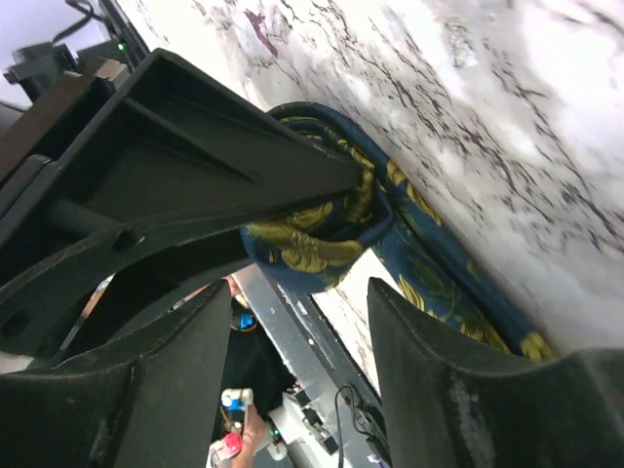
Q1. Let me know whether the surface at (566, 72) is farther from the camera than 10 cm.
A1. no

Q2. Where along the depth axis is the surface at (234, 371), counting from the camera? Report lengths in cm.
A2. 98.2 cm from the camera.

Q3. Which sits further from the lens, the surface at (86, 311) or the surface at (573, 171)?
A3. The surface at (86, 311), I'd say.

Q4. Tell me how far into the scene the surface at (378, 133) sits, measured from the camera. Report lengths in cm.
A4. About 13.5 cm.

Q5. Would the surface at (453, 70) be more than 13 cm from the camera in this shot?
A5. no

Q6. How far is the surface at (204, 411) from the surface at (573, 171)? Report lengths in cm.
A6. ~11.1 cm

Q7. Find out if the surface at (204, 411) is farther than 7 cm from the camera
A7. yes

